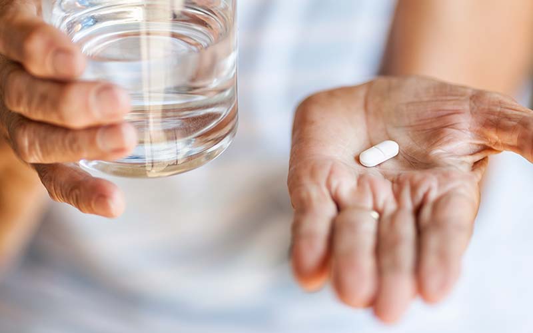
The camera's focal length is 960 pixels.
the white pill near (379,153) depth value (meters): 0.382
grip width for the white pill near (379,153) (meters): 0.007
the white pill near (379,153) measured length (meters): 0.017
